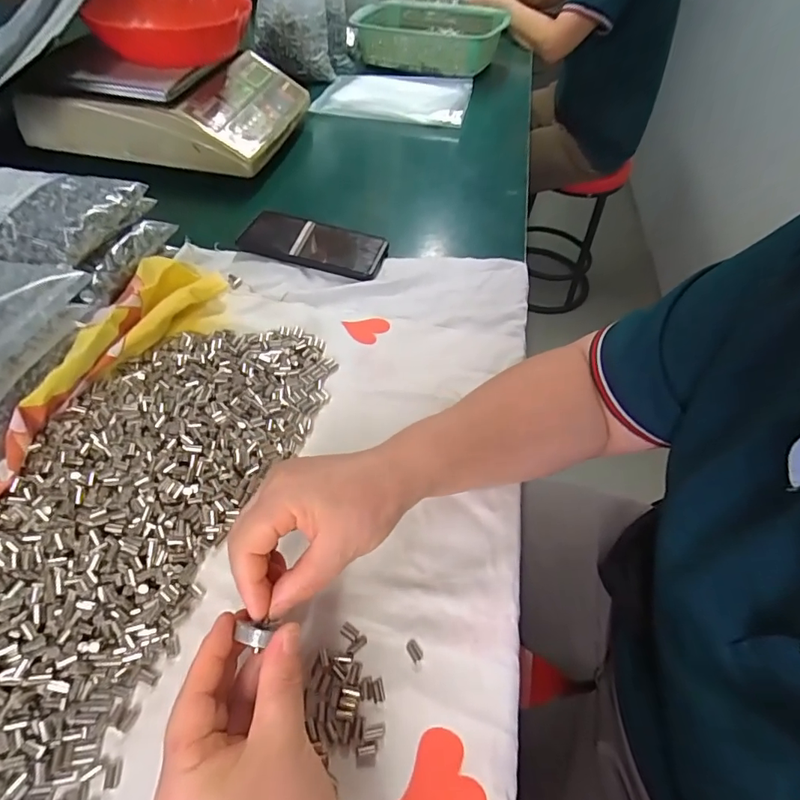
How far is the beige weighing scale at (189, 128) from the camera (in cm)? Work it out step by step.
Endpoints: (25, 143), (310, 99)
True size ≈ 41.1 cm
Size in the image = √((310 - 25)² + (143 - 99)²) = 288 px
Focal length ≈ 470 px
Distance = focal length × true size / size in the image = 470 × 41.1 / 288 = 67.1 cm
